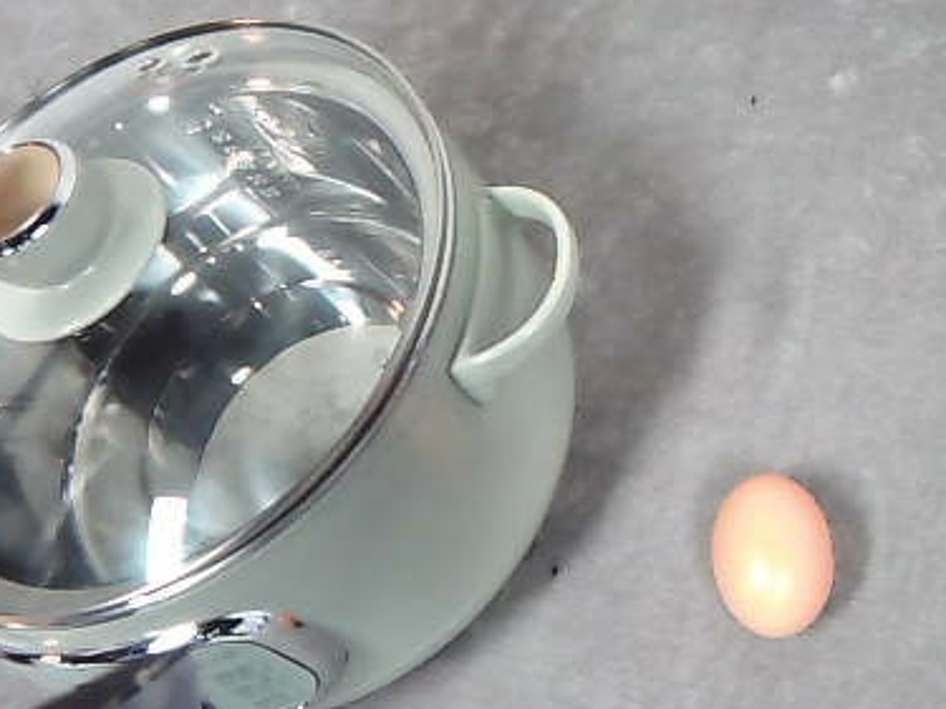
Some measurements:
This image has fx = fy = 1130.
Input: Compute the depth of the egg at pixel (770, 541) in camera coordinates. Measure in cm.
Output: 38.9 centimeters.
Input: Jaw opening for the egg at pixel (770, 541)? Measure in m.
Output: 0.042 meters.
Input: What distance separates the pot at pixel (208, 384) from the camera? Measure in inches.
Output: 19.6 inches.
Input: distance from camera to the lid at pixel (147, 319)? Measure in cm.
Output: 48.0 centimeters.
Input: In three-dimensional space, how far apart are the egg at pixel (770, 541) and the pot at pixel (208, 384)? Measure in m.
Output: 0.262 meters.
